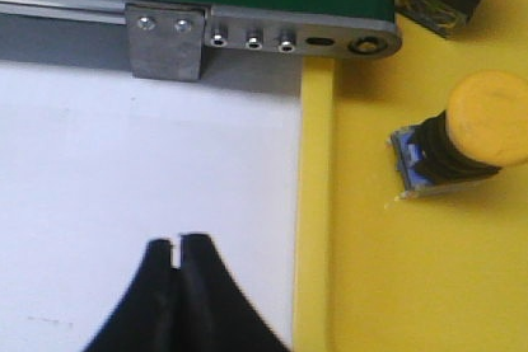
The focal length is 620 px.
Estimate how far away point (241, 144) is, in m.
0.31
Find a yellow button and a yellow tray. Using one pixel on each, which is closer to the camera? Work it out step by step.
Yellow button: at (499, 122), depth ~ 23.2 cm
Yellow tray: at (442, 304), depth ~ 28.1 cm
Depths: 23.2 < 28.1
Closer to the camera: yellow button
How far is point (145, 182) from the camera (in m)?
0.30
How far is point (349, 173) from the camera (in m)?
0.30
